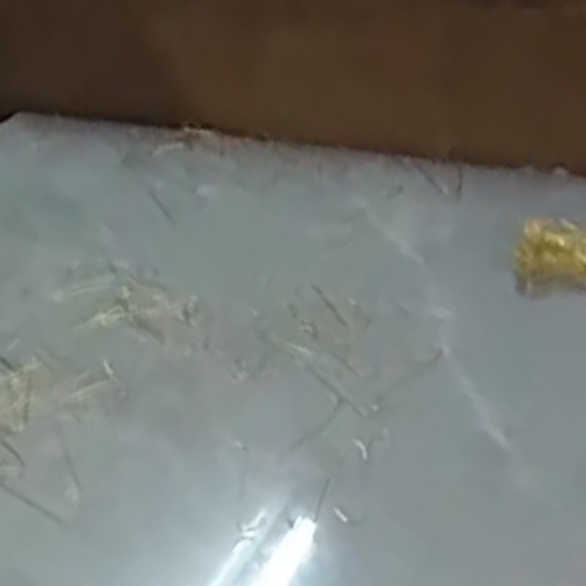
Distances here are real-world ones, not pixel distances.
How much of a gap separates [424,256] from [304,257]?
0.08 metres

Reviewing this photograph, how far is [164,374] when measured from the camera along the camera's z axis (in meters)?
0.60

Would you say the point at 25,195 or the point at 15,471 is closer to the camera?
the point at 15,471

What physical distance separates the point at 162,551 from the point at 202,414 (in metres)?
0.10

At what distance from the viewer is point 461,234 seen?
70.7 cm

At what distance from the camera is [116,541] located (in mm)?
488

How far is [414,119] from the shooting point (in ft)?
2.82

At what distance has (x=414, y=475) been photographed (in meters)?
0.51

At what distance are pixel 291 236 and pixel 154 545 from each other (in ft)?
1.04

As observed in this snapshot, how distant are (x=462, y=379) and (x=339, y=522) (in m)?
0.13

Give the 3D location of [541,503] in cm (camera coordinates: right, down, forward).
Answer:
(11.4, 9.7, 49.3)

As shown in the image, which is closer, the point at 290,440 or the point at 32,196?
the point at 290,440

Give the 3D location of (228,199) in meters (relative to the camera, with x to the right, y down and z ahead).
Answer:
(-0.049, -0.071, 0.800)

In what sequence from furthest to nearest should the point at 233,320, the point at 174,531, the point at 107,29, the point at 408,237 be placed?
the point at 107,29
the point at 408,237
the point at 233,320
the point at 174,531

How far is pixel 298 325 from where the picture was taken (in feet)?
2.08

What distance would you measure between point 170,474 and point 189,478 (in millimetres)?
12

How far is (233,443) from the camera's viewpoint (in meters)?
0.54

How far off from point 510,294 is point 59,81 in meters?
0.55

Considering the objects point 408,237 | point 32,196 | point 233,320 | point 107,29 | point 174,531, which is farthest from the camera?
point 107,29

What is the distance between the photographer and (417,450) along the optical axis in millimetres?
526

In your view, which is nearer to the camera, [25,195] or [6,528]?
[6,528]

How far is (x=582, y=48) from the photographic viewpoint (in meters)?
0.70

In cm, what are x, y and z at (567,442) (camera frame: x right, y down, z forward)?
(13.3, 7.2, 52.2)
